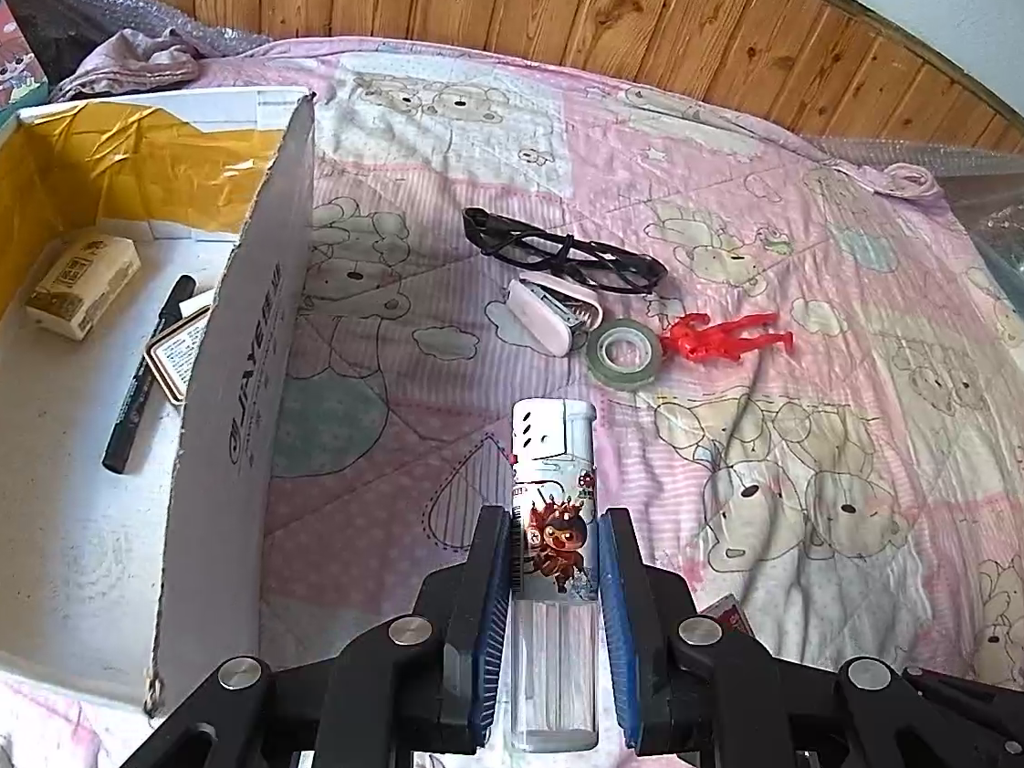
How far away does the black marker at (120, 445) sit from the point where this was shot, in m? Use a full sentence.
Seen from the camera, the black marker at (120, 445) lies at a depth of 0.232 m.
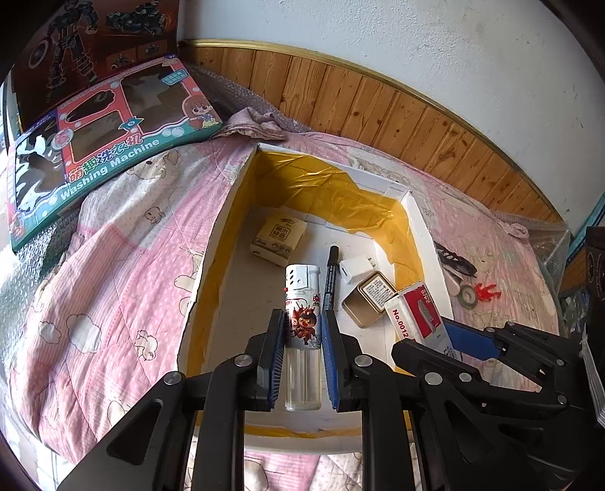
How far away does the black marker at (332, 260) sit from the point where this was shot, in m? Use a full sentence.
Seen from the camera, the black marker at (332, 260) lies at a depth of 0.330 m.
